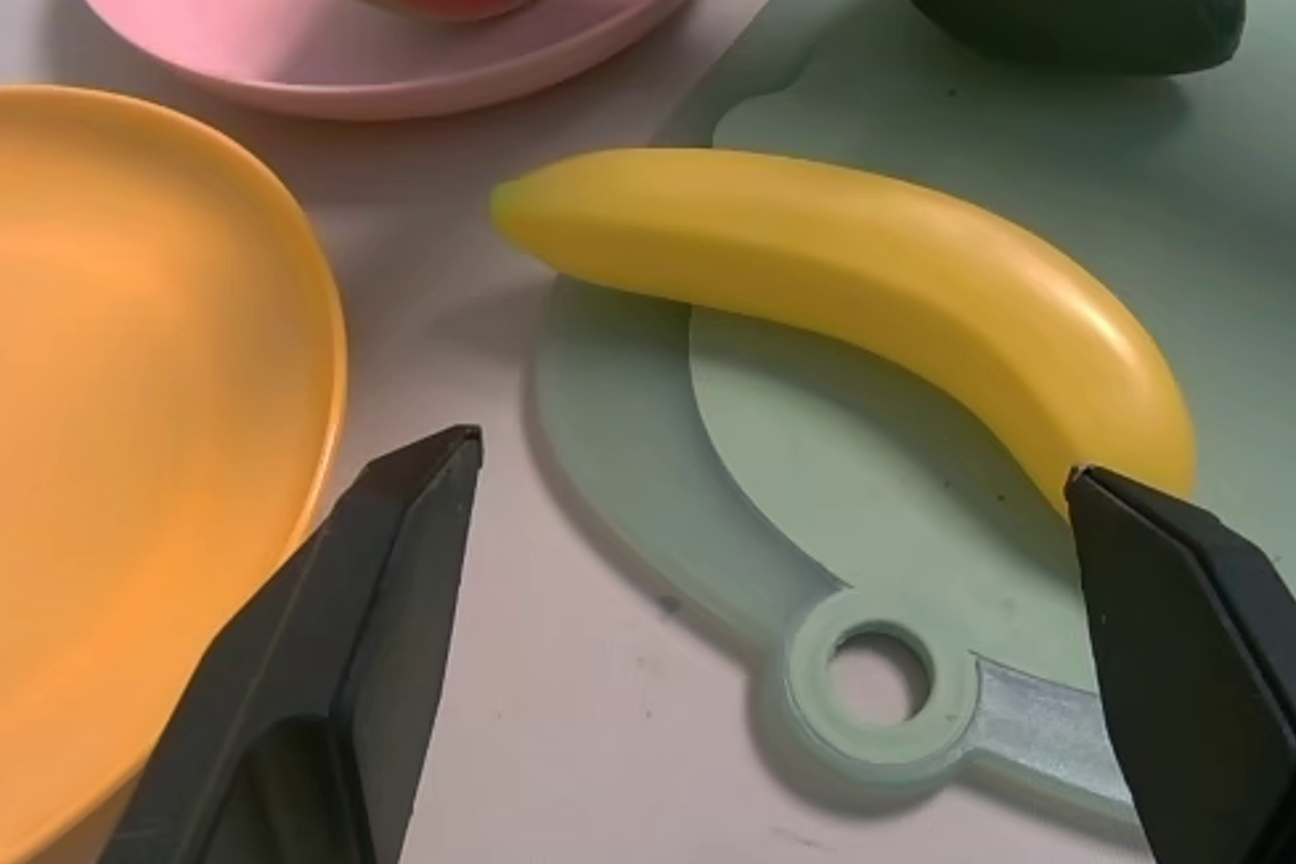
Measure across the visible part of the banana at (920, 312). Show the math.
Actual size ≈ 13.0 cm
Endpoints: (593, 154), (1194, 444)
Size in the image = √((1194 - 593)² + (444 - 154)²) = 667 px
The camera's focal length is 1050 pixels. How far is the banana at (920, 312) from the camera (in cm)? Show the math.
Distance = focal length · actual size / size in the image = 1050 · 13.0 / 667 = 20.5 cm
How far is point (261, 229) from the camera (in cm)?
24.0
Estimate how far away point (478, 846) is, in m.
0.183
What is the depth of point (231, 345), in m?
0.234
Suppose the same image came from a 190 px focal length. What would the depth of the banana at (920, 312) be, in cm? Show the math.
Distance = focal length · actual size / size in the image = 190 · 13.0 / 667 = 3.7 cm
